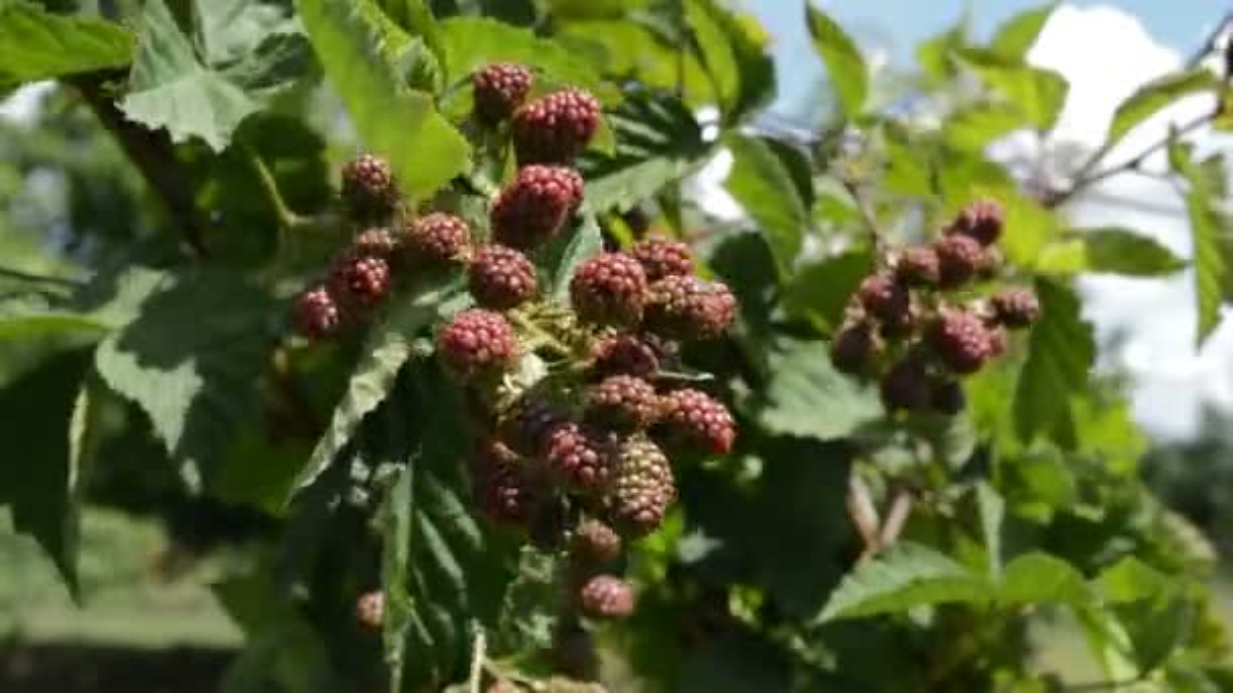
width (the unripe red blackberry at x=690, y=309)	0.016 m
